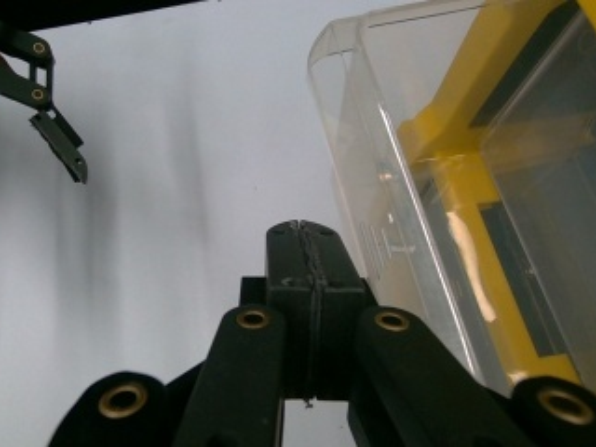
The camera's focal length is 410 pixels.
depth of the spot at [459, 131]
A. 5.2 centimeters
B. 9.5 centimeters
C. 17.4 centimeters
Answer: C. 17.4 centimeters
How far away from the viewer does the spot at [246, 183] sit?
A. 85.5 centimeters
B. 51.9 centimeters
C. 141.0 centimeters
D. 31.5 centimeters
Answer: D. 31.5 centimeters
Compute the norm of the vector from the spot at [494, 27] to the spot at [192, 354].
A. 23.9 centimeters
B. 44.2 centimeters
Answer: A. 23.9 centimeters
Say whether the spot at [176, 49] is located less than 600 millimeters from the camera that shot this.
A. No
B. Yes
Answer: B. Yes
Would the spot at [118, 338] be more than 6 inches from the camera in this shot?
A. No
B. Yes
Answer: B. Yes
